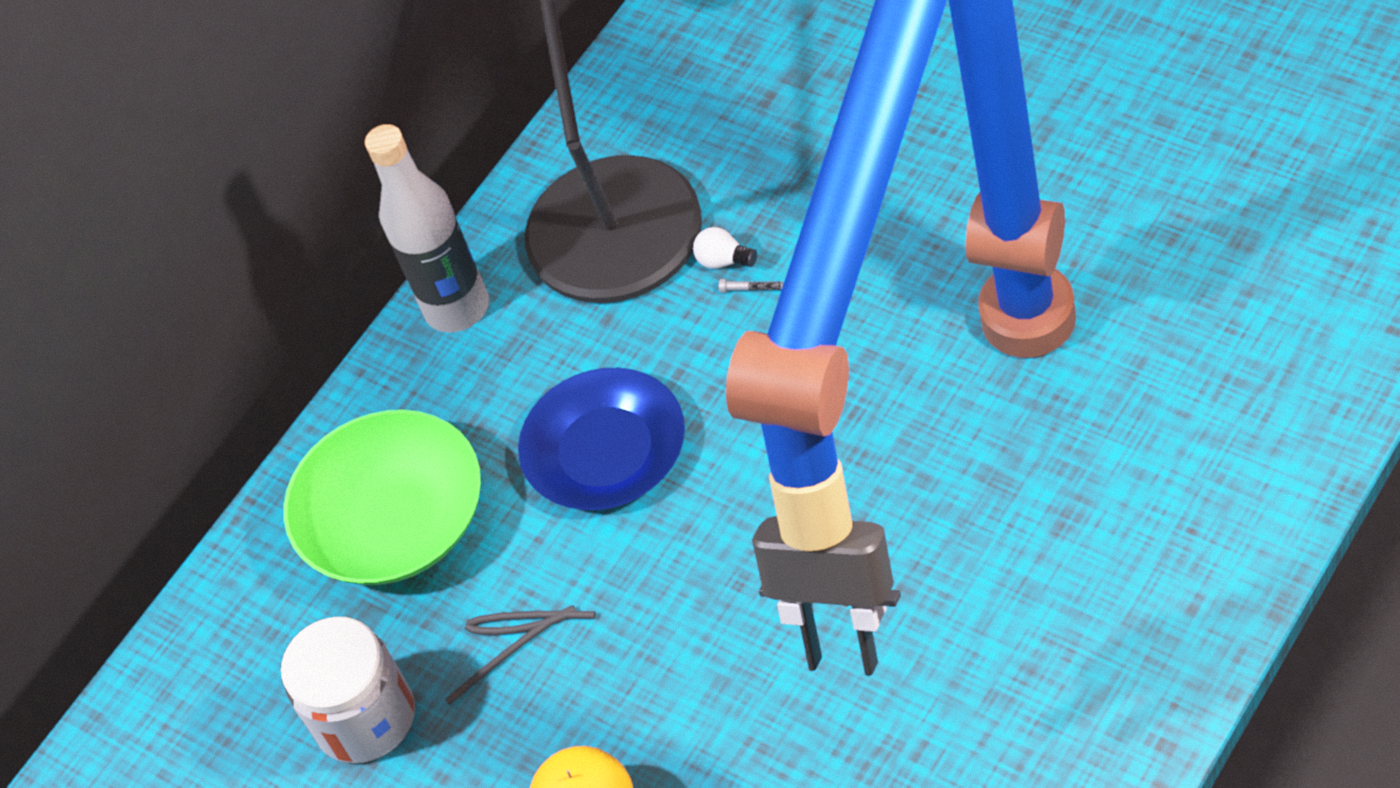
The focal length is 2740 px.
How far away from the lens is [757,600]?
2.19 metres

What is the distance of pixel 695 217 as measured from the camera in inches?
94.80

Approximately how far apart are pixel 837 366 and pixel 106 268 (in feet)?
2.58

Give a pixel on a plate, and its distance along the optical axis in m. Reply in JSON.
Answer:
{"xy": [601, 438], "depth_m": 2.308}

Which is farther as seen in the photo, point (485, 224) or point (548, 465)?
point (485, 224)

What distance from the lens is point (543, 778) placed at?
2062mm

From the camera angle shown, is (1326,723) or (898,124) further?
(1326,723)

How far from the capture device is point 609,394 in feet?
7.63

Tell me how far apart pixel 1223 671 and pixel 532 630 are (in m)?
0.55

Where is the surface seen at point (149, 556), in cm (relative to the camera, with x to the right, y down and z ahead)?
(-50.7, 15.0, 252.1)

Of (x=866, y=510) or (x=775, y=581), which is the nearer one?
(x=775, y=581)

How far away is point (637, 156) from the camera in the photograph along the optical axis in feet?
8.07

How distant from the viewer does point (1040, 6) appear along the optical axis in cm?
249.3

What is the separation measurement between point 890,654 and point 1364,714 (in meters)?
0.91

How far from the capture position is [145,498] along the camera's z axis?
248.3cm

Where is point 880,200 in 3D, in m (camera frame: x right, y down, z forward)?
(0.121, -0.129, 1.829)

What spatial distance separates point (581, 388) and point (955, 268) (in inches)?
13.23

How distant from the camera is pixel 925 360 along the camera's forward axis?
229.6 centimetres
